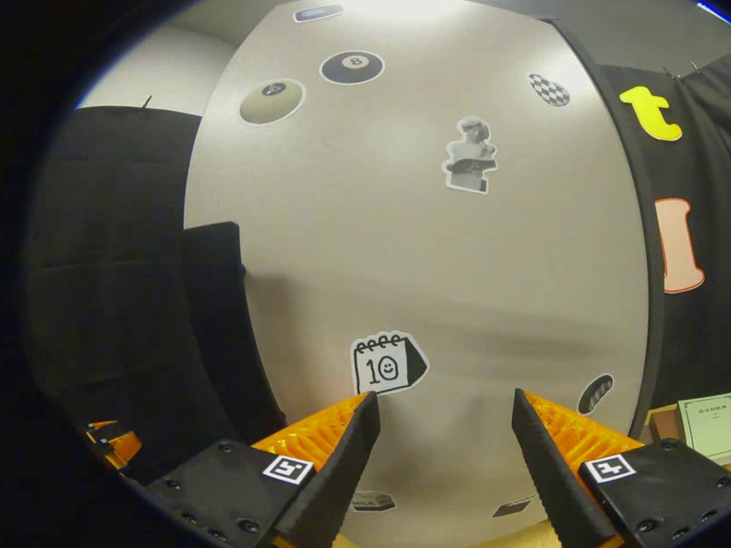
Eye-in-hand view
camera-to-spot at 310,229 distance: 0.16 m
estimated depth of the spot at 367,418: 0.13 m
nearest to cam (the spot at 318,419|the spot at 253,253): the spot at 318,419
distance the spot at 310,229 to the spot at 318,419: 0.12 m
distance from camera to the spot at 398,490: 0.16 m
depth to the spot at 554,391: 0.17 m
